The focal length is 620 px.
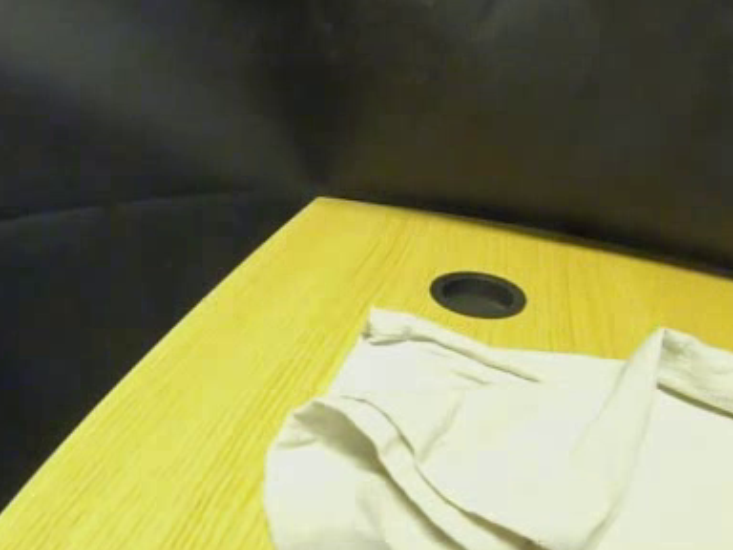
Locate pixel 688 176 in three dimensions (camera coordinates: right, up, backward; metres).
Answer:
(0.229, 0.090, -0.397)

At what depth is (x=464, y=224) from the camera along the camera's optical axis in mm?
463

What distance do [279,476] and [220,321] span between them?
0.14 m

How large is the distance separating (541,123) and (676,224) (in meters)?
0.13

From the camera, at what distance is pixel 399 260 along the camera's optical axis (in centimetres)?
40.0

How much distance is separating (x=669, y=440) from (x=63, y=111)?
42.9cm

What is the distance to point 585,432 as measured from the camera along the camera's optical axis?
0.770 feet

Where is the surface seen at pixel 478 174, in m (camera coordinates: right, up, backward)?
(0.079, 0.084, -0.434)

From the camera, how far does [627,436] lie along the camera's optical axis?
0.751 ft

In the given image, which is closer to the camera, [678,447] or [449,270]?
[678,447]

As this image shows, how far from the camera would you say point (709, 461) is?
0.729 ft

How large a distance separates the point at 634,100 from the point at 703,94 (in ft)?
0.17

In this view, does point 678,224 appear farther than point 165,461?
Yes

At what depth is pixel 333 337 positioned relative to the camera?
0.32 m

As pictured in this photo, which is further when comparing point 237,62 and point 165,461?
point 237,62

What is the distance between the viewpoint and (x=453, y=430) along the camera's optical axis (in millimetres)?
233

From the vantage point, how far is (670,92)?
372 millimetres

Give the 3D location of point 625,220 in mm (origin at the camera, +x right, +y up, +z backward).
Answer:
(190, 52, -425)

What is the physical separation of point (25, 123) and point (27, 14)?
0.294 feet

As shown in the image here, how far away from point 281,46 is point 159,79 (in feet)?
0.29

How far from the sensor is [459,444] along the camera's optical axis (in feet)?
0.74
